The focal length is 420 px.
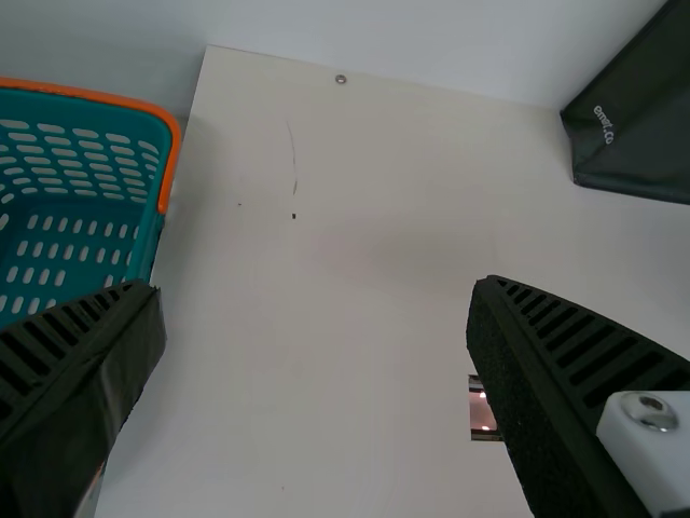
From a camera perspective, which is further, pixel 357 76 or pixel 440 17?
pixel 357 76

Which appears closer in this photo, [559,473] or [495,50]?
[559,473]

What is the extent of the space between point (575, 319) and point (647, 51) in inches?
20.59

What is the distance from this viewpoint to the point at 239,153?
0.465 meters

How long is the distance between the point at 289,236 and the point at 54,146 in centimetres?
28.2

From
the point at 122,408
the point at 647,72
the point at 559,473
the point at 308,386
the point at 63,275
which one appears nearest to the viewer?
the point at 559,473

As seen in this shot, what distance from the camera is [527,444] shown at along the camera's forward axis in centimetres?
7.9

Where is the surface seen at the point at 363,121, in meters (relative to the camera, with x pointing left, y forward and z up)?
(-0.023, 0.516, 0.160)

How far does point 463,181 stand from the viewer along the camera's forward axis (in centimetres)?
50.8

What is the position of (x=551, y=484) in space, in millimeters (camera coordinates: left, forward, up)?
(-35, 70, -39)

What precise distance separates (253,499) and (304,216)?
0.869ft

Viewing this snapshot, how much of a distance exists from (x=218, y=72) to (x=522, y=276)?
42.9cm

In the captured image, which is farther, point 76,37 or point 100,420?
point 76,37

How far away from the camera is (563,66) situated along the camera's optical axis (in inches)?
20.79

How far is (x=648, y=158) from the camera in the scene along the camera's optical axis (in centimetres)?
50.8

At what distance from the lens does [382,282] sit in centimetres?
43.7

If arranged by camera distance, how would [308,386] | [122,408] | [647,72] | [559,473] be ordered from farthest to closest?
[647,72]
[308,386]
[122,408]
[559,473]

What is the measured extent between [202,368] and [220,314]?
0.166 feet

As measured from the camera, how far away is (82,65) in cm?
54.1

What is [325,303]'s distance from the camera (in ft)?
1.364

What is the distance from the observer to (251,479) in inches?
13.57

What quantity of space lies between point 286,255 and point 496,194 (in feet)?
0.877

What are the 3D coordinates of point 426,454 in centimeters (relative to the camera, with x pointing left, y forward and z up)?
(-7.4, 37.9, -18.3)
